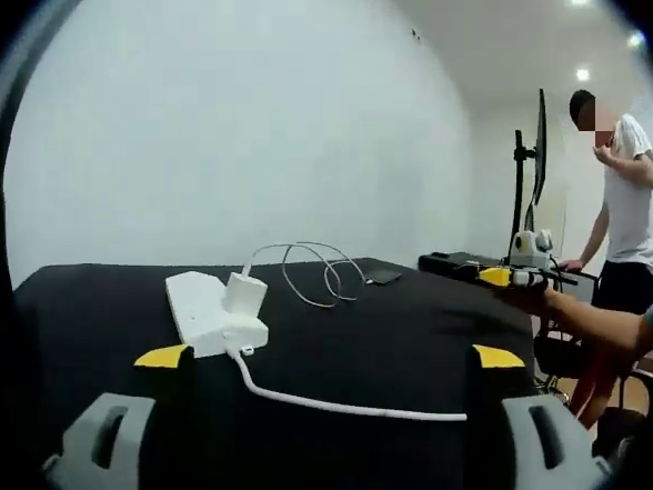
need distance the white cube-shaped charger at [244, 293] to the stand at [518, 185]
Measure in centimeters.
117.2 centimeters

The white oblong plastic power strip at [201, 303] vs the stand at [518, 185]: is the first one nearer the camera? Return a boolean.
True

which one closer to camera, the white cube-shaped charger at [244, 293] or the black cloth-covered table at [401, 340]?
The white cube-shaped charger

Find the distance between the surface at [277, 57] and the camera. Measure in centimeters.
56.3 centimeters

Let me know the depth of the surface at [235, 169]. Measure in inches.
22.7 inches

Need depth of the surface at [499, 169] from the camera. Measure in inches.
75.7 inches

